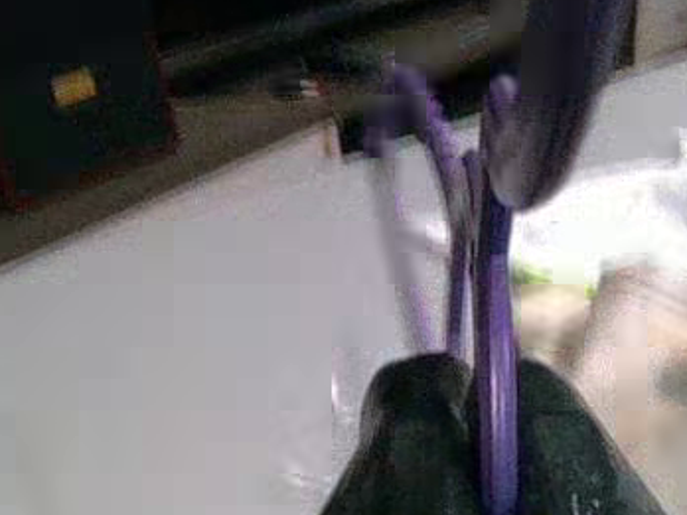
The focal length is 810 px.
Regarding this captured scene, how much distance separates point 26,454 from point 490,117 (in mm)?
315

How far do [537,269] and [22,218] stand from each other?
27.99 inches

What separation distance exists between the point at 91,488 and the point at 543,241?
9.43 inches

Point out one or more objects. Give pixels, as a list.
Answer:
- bench [117, 415]
- purple hanger [498, 285]

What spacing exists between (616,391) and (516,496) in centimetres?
15.2

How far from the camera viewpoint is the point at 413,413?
0.073 metres

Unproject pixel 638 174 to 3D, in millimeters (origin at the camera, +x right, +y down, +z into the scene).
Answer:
(175, -49, 469)

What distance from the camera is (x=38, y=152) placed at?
92.8 cm

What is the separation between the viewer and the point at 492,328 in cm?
7.5

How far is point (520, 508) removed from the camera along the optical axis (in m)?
0.065

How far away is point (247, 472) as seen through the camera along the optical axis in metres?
0.295

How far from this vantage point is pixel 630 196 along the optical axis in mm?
442

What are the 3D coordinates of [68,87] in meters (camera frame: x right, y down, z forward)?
(-0.307, -0.189, 0.941)

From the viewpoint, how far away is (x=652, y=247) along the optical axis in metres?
0.385

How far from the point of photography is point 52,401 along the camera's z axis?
14.23 inches
